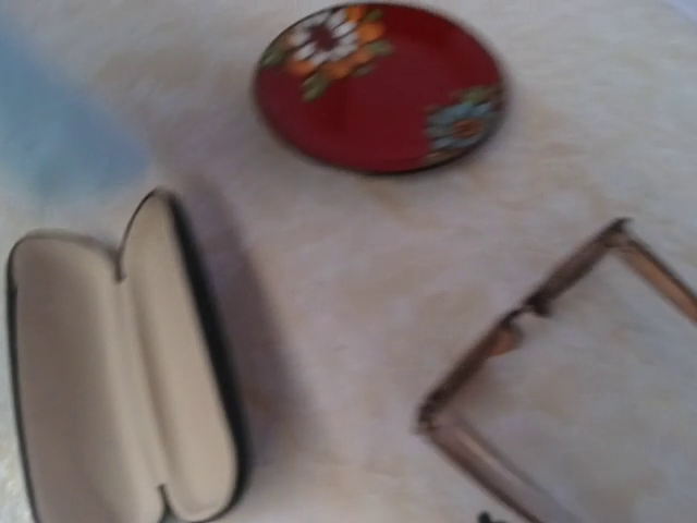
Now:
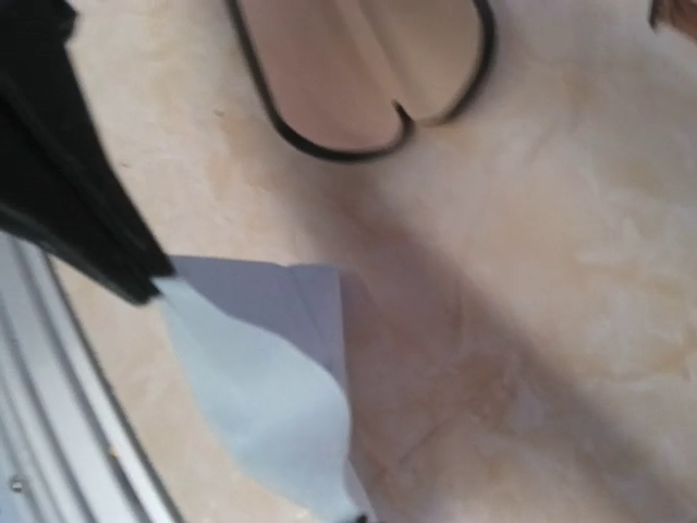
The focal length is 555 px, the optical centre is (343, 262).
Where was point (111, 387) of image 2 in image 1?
out of view
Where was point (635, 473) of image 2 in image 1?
out of view
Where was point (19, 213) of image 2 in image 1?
out of view
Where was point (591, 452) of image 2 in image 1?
out of view
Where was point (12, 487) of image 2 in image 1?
out of view
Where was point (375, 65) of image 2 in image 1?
[149, 425]
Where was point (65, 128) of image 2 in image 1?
moved
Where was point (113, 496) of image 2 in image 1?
out of view
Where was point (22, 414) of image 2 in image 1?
out of view
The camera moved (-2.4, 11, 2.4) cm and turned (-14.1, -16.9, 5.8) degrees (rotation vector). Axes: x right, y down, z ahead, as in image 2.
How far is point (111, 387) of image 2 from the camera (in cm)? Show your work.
Match in image 1: out of view, so can't triangulate
Depth by eye ≈ 26.4 cm
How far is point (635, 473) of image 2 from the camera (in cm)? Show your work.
Match in image 1: out of view, so can't triangulate
Depth by eye ≈ 18.0 cm
